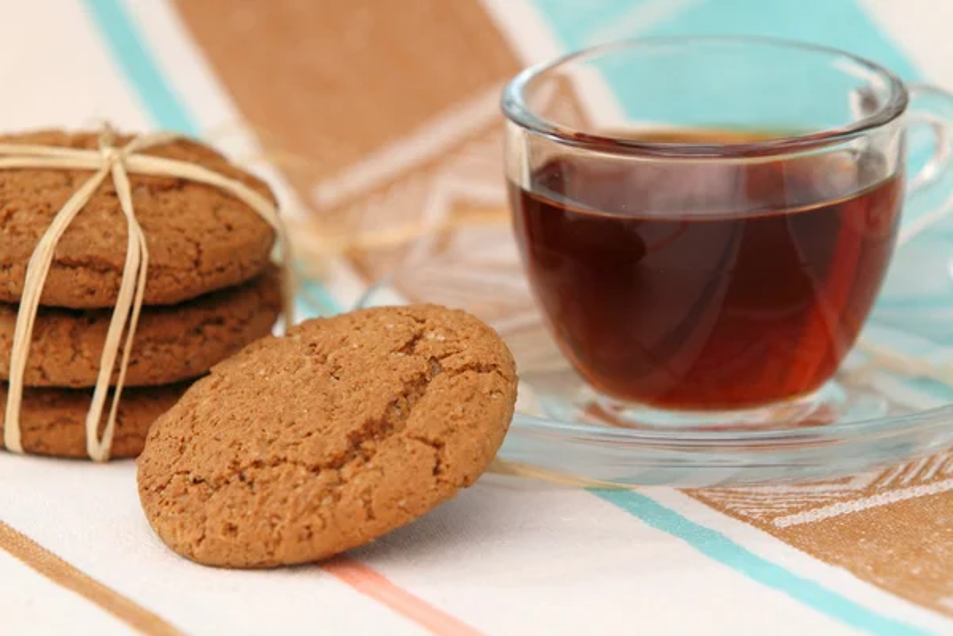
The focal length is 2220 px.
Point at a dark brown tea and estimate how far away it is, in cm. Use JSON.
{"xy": [706, 271], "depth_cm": 44.7}
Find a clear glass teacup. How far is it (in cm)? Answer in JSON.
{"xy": [713, 217], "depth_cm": 44.1}
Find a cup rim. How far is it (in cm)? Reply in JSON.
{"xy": [698, 150], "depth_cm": 43.3}
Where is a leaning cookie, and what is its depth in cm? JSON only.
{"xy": [326, 436], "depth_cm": 41.3}
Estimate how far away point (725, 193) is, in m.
0.44
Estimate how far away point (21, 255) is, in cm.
44.4
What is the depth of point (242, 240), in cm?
46.0
